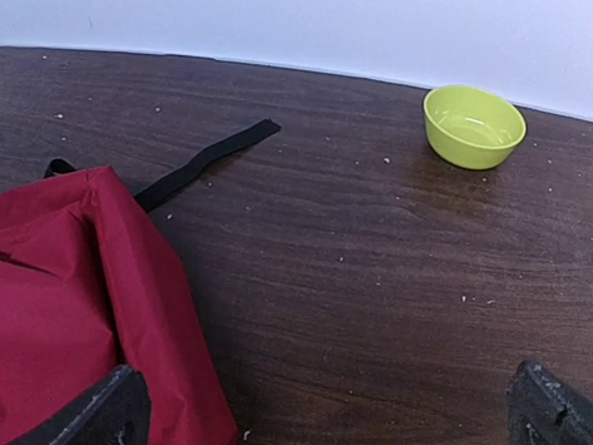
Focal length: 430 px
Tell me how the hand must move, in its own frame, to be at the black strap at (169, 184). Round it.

Left: 15 cm, down: 9 cm, forward: 29 cm.

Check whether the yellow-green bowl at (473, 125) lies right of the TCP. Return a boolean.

True

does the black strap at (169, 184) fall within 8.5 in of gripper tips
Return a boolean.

False

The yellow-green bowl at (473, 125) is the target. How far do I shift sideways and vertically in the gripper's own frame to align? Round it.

Right: 17 cm, down: 6 cm.

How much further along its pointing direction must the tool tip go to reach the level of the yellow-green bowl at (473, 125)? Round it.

Approx. 39 cm.

